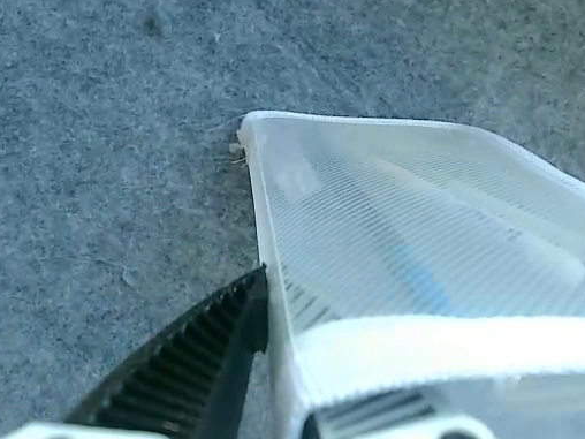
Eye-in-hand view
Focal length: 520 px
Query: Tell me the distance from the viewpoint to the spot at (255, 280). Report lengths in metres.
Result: about 0.141 m
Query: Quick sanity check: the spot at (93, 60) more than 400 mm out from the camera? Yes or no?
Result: no
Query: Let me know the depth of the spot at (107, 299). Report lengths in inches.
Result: about 10.2 in
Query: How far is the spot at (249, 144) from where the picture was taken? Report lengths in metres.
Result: about 0.250 m
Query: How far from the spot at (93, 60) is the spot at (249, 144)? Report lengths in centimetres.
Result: about 9.4 cm
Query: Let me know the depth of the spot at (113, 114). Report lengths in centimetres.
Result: about 26.5 cm
